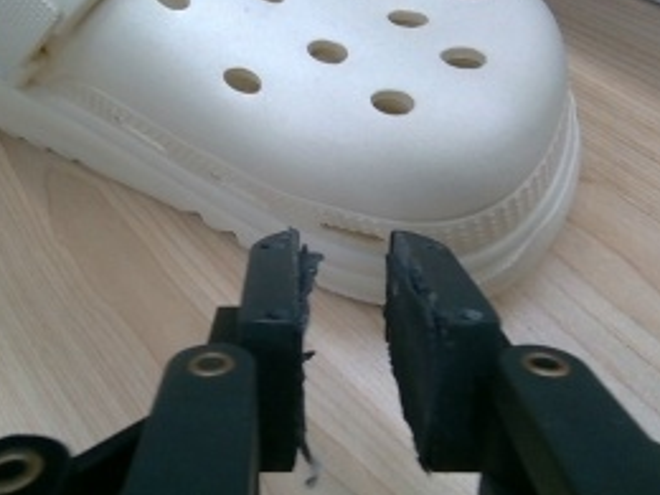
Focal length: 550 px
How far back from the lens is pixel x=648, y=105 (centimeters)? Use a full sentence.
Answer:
The range from the camera to pixel x=648, y=105 is 19.1 cm.
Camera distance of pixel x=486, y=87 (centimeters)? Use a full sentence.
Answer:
The z-distance from the camera to pixel x=486, y=87 is 13.0 cm.
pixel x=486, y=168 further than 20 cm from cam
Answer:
No.
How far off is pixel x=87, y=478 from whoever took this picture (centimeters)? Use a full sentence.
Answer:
In this image, the depth of pixel x=87, y=478 is roughly 6.1 cm.
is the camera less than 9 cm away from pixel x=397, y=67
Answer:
No.
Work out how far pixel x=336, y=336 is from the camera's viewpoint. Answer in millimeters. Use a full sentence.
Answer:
In camera coordinates, pixel x=336, y=336 has a depth of 166 mm.
